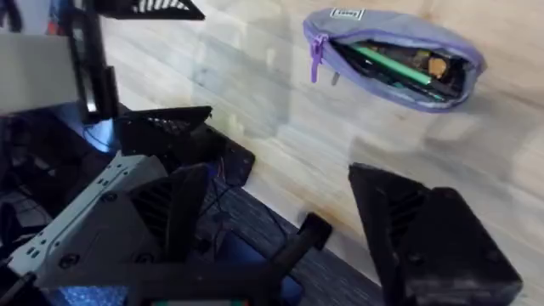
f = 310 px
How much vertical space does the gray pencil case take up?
It stands 9.9 centimeters high.
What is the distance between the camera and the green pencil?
Its depth is about 36.2 centimeters.
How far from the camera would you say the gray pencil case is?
Roughly 35.5 centimeters from the viewpoint.
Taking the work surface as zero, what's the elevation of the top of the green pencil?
Its top is 5.7 centimeters up.
